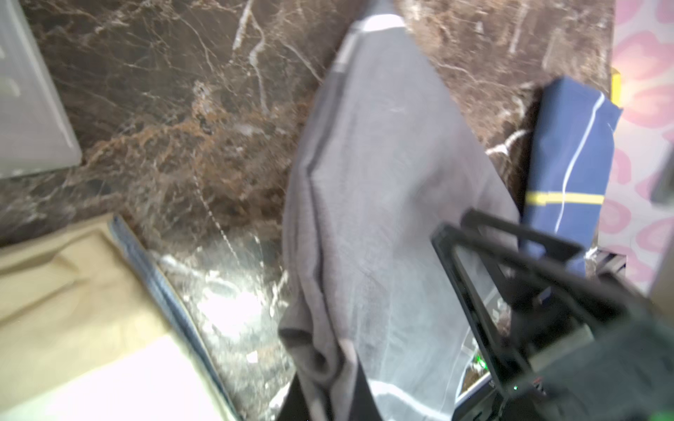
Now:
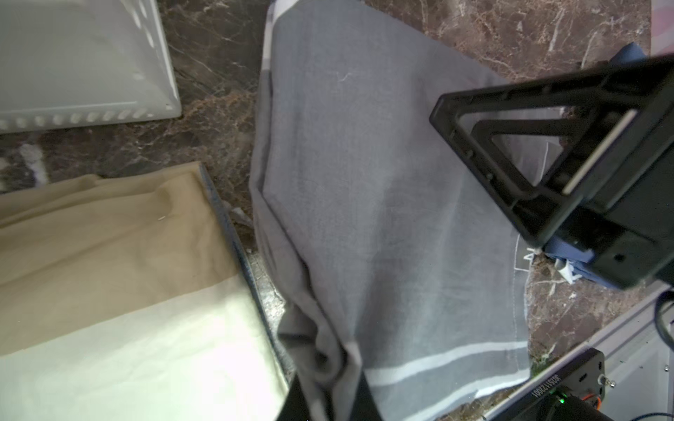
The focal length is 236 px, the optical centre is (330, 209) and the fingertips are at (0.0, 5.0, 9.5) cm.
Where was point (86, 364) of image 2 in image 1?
out of view
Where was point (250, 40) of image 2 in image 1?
[162, 65]
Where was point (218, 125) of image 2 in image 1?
[132, 167]
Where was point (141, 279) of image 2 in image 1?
[47, 359]
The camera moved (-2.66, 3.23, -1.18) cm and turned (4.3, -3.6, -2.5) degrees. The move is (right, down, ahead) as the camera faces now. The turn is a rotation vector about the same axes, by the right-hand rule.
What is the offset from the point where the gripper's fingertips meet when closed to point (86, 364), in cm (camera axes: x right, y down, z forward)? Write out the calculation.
In image 1: out of view, so can't triangulate
Depth by eye ≈ 11.4 cm
Right of the camera ≈ -11.9 cm
Down from the camera ≈ 7.1 cm
Offset = (right, down, depth) - fingertips = (-11.9, 7.1, 11.4) - (0.0, 5.0, 9.5) = (-11.9, 2.1, 1.9) cm
Between the fingers? no
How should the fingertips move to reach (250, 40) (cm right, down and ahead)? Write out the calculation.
In image 1: (162, 65)
Lens distortion: small
Corrected for the turn = (162, 65) rotated by (-4.3, 3.6, 2.5) degrees = (195, 87)
Disparity in x = 195 - 250 = -55 px
Pixels from centre = 195 - 330 = -135 px
Depth = (focal length · move right - pixels from centre · move ahead) / disparity = (236 · (-2.66) - (-135) · (-1.18)) / (-55) = (-627.76 - 159.3) / (-55) = -787.06 / (-55) = 14.3 cm
Right of the camera ≈ -4.9 cm
Down from the camera ≈ -9.6 cm
Offset = (right, down, depth) - fingertips = (-4.9, -9.6, 14.3) - (0.0, 5.0, 9.5) = (-4.9, -14.6, 4.8) cm
Between the fingers? no
